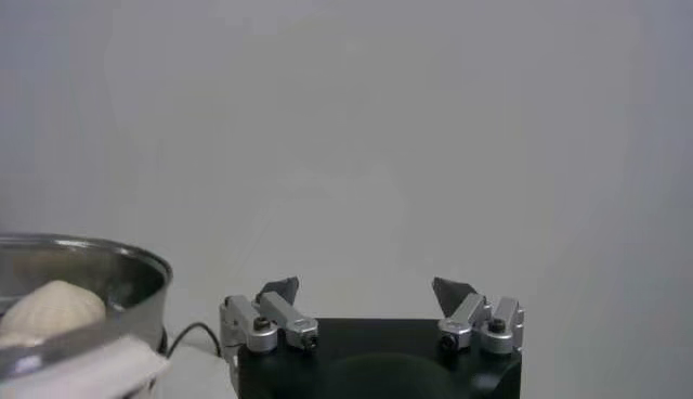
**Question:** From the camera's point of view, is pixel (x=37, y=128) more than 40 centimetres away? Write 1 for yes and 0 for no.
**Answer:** 1

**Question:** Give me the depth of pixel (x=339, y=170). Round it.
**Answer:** It's about 54 centimetres away.

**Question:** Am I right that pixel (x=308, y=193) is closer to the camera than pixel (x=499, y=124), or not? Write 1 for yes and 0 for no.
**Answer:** 0

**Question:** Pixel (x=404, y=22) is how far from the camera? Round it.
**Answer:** Maybe 50 centimetres.

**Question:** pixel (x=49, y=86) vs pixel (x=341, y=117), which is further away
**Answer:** Pixel (x=49, y=86), by depth.

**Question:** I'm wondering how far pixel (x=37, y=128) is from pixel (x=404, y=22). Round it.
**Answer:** roughly 80 centimetres

